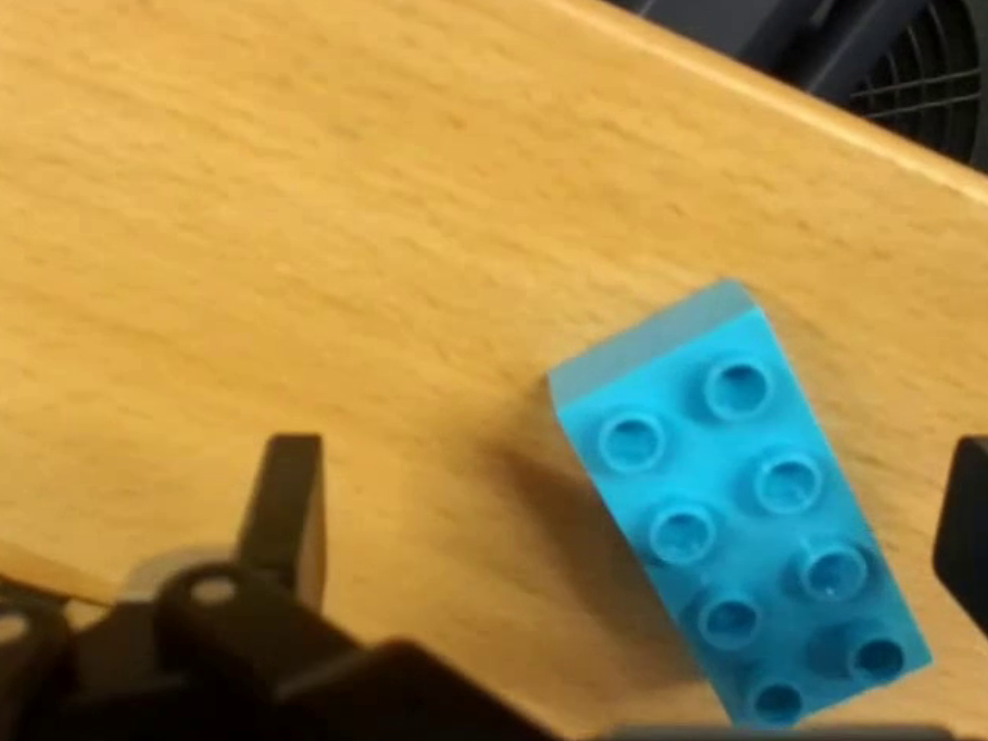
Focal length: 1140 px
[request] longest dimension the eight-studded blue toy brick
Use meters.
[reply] Roughly 0.065 m.
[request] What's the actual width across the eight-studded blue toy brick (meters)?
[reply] Roughly 0.031 m.
